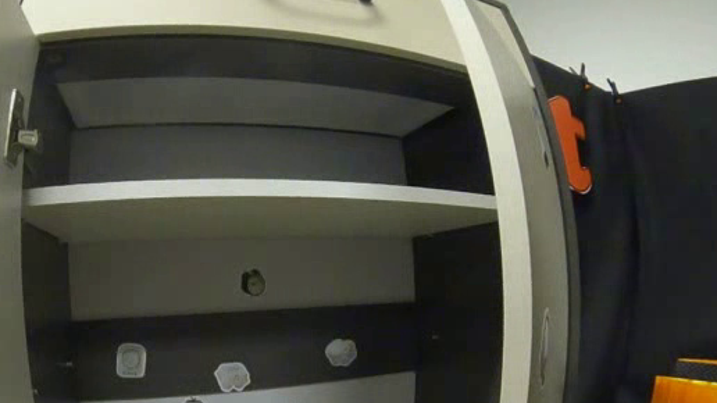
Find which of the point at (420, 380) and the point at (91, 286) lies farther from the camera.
The point at (420, 380).
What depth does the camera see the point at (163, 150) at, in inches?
21.5 inches.
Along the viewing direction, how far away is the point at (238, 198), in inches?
12.9 inches.
